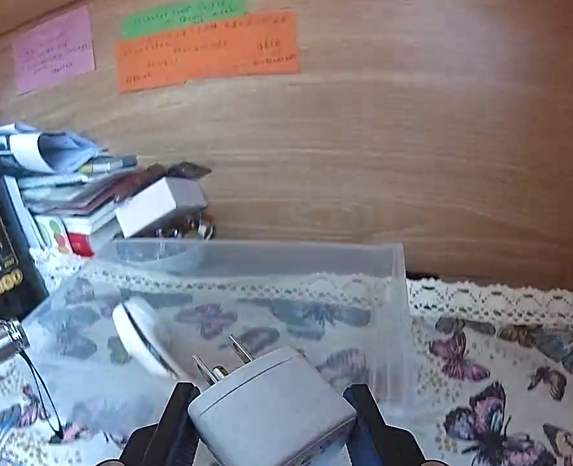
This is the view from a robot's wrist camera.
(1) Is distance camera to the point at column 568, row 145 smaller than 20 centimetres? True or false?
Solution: False.
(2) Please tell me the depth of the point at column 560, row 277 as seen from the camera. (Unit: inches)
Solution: 14.6
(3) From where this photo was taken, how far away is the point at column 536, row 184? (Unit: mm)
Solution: 346
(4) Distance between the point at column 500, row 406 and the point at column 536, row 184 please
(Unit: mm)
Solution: 231
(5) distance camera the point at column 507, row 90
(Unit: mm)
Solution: 319
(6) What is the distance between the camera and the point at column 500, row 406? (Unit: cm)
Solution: 22.9
